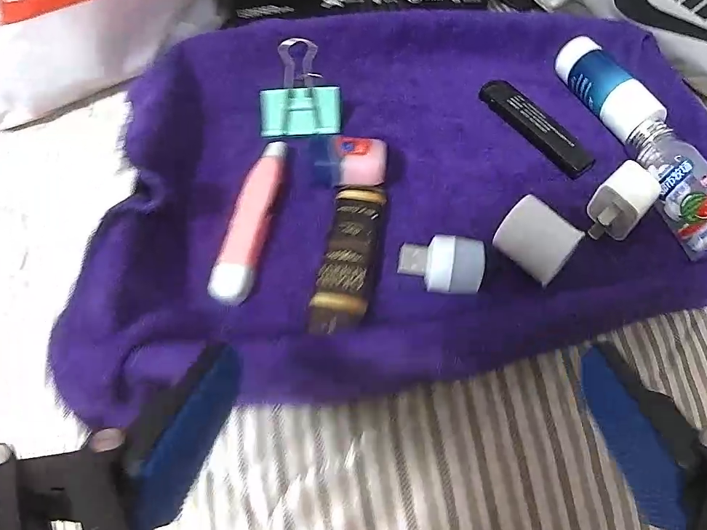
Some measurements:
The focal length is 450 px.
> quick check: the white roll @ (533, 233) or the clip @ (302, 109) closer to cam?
The white roll
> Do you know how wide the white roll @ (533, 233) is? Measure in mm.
33 mm
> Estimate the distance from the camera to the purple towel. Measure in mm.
150 mm
